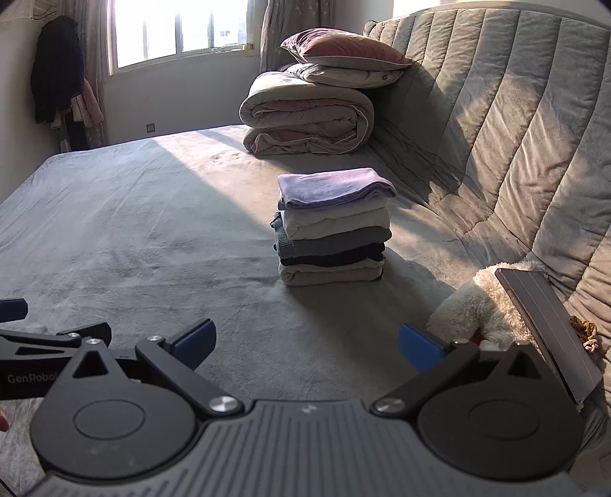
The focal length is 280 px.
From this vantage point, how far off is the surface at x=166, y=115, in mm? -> Roughly 2158 millimetres
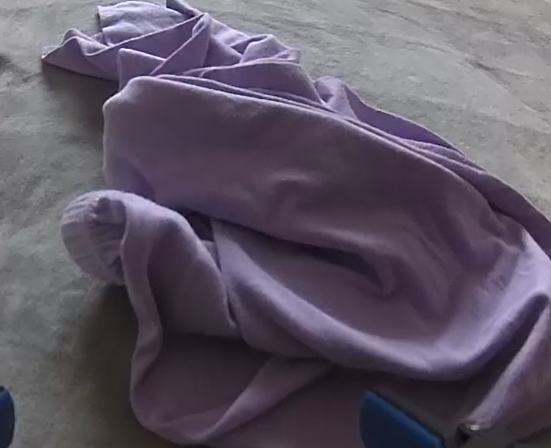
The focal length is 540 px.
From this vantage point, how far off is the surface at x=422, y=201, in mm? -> Roughly 204 millimetres
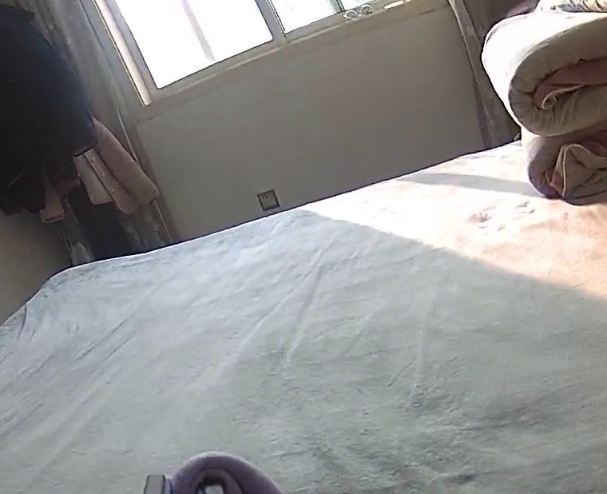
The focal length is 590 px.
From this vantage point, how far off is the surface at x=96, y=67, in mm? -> Roughly 2604 millimetres
